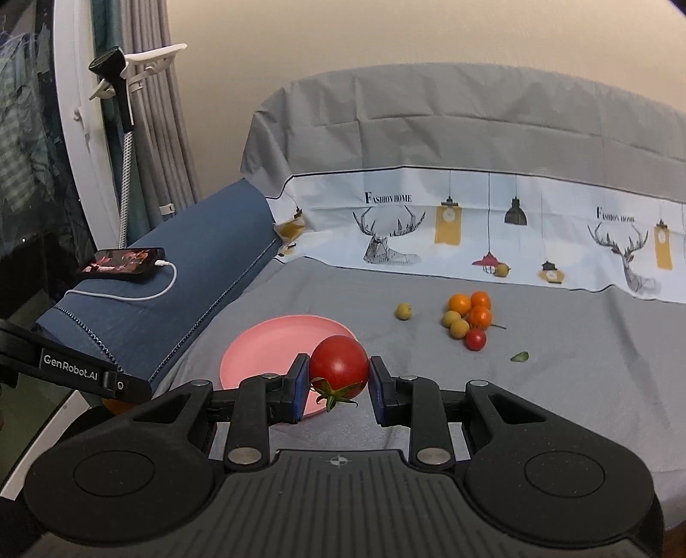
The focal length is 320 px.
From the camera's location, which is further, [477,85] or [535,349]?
[477,85]

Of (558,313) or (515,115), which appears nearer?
(558,313)

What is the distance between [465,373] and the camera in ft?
1.324

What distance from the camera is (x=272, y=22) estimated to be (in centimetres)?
74.1

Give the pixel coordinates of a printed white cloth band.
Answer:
(472, 241)

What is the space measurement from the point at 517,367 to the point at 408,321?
0.637ft

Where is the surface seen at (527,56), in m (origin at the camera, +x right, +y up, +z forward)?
(0.503, 0.622, 0.586)

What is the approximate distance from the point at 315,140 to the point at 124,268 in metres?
0.541

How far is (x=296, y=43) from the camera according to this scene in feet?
2.503

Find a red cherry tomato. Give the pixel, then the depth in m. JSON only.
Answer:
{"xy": [339, 365], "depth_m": 0.130}

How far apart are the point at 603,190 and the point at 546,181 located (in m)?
0.174

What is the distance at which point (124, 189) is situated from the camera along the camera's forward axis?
2.361 ft

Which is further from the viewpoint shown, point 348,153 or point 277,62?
point 277,62

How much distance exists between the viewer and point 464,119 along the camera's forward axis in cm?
62.9

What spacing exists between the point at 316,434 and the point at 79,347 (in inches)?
12.44

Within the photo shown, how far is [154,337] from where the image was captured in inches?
15.73

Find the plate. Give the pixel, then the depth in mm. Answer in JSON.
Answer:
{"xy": [275, 348], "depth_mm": 476}

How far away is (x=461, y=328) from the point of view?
0.458 metres

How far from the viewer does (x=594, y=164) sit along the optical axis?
566 mm

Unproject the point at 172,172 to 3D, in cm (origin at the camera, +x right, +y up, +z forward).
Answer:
(-59.5, 40.7, 97.1)
